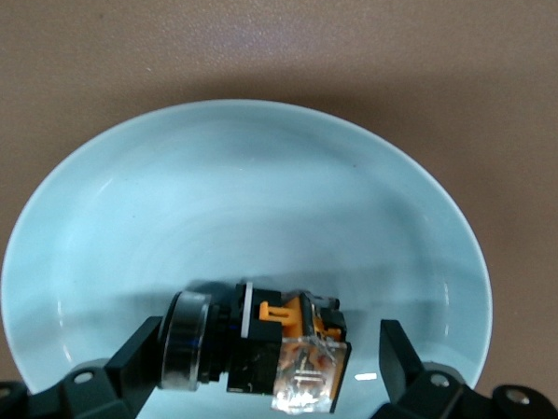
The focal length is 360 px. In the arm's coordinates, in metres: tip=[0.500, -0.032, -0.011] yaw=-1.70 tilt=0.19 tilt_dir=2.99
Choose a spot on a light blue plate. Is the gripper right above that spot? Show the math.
Light blue plate: at (253, 205)
Where the gripper would land: (277, 328)
Error right in the image ~ -0.007 m
Error up in the image ~ 0.062 m
Image right, in the arm's axes = (cos(yaw), sin(yaw)) = (cos(-1.70), sin(-1.70)) = (-0.129, -0.992)
Image up, in the arm's axes = (-sin(yaw), cos(yaw)) = (0.992, -0.129)
Move = error right * image right + error up * image up = -0.007 * (-0.129, -0.992) + 0.062 * (0.992, -0.129) = (0.062, -0.001) m
Target = tip + move = (0.500, -0.032) + (0.062, -0.001) = (0.562, -0.033) m
Distance to move = sqrt(0.062**2 + (-0.001)**2) = 0.062 m
Lined up (within 0.02 m)? 0.062 >= 0.02, so no
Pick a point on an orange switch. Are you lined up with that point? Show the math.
Orange switch: at (279, 334)
Where the gripper would land: (277, 328)
Error right in the image ~ 0.003 m
Error up in the image ~ 0.022 m
Image right, in the arm's axes = (cos(yaw), sin(yaw)) = (cos(-1.70), sin(-1.70)) = (-0.129, -0.992)
Image up, in the arm's axes = (-sin(yaw), cos(yaw)) = (0.992, -0.129)
Move = error right * image right + error up * image up = 0.003 * (-0.129, -0.992) + 0.022 * (0.992, -0.129) = (0.021, -0.006) m
Target = tip + move = (0.500, -0.032) + (0.021, -0.006) = (0.521, -0.038) m
Distance to move = sqrt(0.021**2 + (-0.006)**2) = 0.022 m
Lined up (within 0.02 m)? 0.022 >= 0.02, so no
